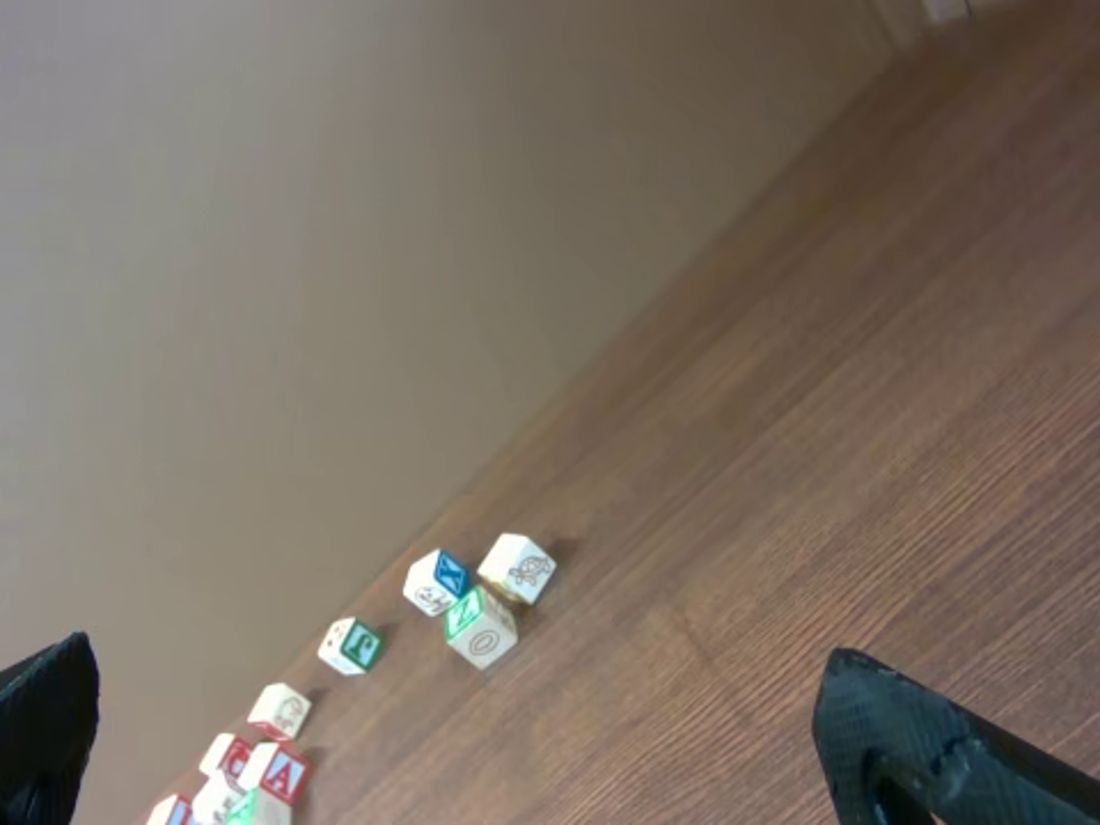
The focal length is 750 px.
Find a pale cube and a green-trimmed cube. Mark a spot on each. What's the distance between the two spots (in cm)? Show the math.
Pale cube: pixel (477, 619), depth ≈ 42.9 cm
Green-trimmed cube: pixel (351, 649), depth ≈ 54.7 cm
Difference across the image ≈ 10.5 cm
Depth difference = 54.7 − 42.9 = 11.8 cm
Total distance = √(difference across the image² + depth difference²) = √(10.5² + 11.8²) = 15.8 cm
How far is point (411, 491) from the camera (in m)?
0.647
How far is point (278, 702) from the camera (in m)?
0.558
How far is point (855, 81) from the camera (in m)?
0.619
